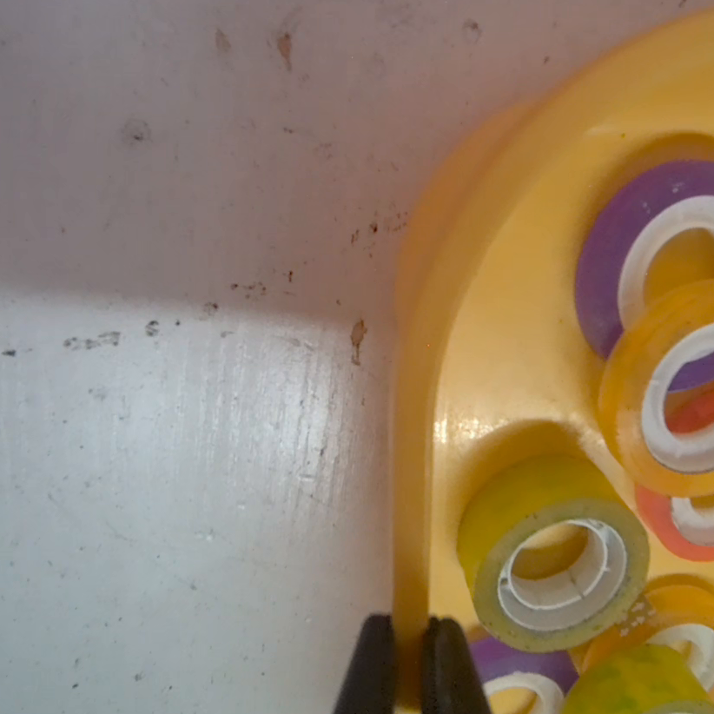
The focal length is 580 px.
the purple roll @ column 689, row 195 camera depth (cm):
13.8
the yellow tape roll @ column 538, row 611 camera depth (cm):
16.2
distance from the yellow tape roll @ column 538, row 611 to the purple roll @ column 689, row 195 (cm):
11.0
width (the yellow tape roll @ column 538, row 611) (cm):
4.7
